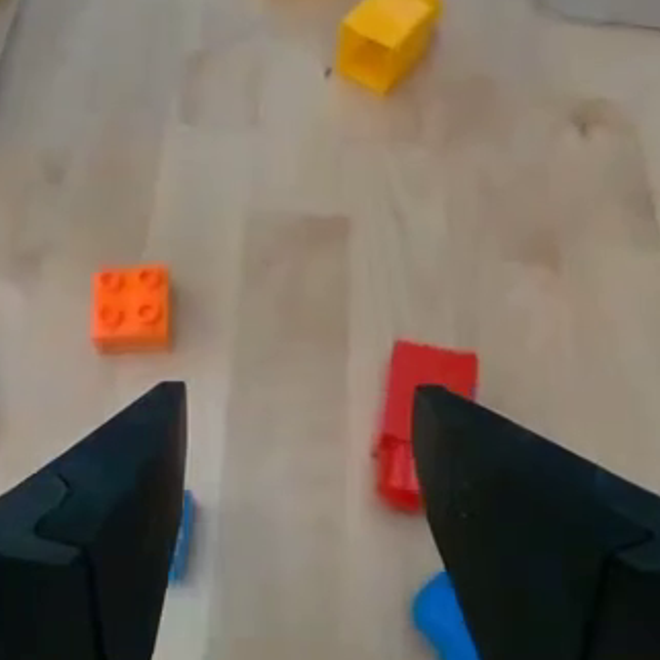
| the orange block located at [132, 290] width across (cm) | 3 |
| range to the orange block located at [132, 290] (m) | 0.28 |
